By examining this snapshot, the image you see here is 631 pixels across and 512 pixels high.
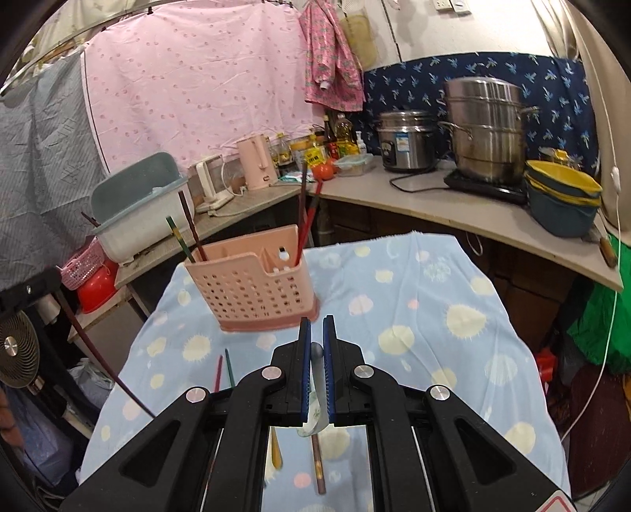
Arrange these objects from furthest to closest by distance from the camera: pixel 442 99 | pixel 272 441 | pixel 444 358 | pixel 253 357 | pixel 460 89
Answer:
pixel 442 99, pixel 460 89, pixel 253 357, pixel 444 358, pixel 272 441

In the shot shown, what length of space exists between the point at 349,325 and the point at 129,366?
1.474 feet

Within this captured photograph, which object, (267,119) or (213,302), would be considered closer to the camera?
(213,302)

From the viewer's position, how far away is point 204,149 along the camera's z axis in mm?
944

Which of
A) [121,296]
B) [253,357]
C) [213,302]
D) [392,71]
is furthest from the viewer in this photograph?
[392,71]

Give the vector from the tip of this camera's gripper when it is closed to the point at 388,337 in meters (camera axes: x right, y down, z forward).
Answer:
(0.099, 0.066, 0.195)

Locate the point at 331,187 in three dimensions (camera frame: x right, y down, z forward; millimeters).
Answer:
(56, -299, 913)

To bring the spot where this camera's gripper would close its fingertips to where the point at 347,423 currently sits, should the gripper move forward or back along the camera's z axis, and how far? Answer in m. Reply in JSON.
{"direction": "back", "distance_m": 0.067}

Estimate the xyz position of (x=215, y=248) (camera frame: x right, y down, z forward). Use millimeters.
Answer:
(-174, -28, 392)

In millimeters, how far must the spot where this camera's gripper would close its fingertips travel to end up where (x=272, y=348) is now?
259

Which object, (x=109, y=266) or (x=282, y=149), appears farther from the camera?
(x=282, y=149)

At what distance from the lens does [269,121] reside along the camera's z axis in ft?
3.61

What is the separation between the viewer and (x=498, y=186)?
54.7 cm

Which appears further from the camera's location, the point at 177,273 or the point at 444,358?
the point at 177,273

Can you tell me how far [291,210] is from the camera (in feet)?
3.35

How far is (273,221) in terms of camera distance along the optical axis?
1062mm

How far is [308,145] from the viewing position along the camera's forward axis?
1100 millimetres

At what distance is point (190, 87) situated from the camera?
768 mm

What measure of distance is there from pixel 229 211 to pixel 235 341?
1.967 feet

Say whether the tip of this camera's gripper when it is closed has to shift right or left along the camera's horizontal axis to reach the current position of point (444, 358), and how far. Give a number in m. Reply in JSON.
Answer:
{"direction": "right", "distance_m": 0.162}

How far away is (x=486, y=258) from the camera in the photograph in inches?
21.96

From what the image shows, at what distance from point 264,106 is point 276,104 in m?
0.08

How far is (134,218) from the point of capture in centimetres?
63.9

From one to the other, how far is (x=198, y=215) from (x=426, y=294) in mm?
918

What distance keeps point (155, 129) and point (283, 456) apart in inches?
45.44

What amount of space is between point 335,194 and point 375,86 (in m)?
0.76

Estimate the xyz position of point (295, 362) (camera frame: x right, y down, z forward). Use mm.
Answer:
(-8, 35, 83)
